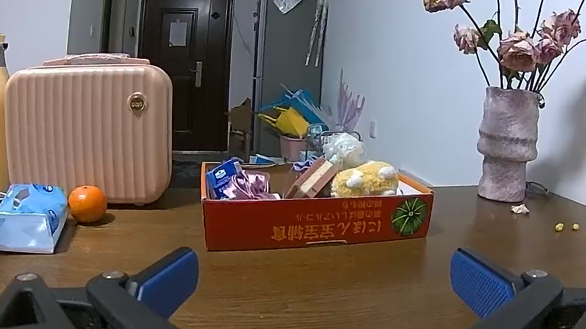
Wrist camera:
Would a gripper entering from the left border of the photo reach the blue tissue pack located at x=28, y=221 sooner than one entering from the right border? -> yes
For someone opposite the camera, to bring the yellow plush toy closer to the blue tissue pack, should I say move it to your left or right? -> right
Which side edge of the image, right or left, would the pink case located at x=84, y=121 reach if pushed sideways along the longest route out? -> right
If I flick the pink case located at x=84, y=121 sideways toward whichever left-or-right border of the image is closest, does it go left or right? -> left
